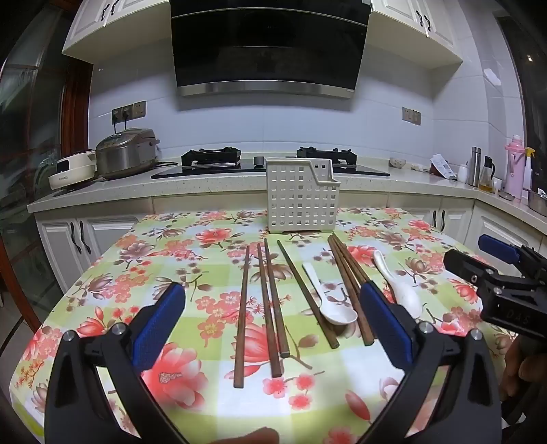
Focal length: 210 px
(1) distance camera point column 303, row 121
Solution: 104.1 cm
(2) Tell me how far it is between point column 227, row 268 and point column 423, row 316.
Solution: 28.5 cm
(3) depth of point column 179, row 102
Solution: 93.1 cm
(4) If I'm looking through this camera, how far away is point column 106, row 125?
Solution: 89.3 cm
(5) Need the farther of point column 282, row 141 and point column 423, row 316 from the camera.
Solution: Point column 282, row 141
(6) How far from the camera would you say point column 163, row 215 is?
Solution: 54.7 cm
